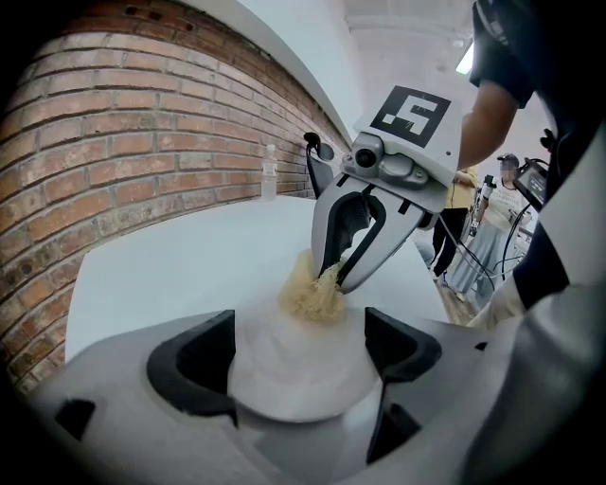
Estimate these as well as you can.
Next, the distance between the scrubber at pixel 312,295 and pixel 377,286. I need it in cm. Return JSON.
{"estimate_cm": 9.4}
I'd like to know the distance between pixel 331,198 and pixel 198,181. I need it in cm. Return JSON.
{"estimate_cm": 45.7}
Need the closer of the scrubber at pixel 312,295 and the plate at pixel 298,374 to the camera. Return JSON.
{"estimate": "plate"}
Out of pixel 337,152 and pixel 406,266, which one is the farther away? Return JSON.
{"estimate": "pixel 337,152"}
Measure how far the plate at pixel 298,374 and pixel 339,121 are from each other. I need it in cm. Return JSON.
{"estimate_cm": 163.7}
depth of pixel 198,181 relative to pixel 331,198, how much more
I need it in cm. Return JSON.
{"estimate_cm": 23.3}
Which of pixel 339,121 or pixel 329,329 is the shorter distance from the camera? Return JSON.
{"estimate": "pixel 329,329"}
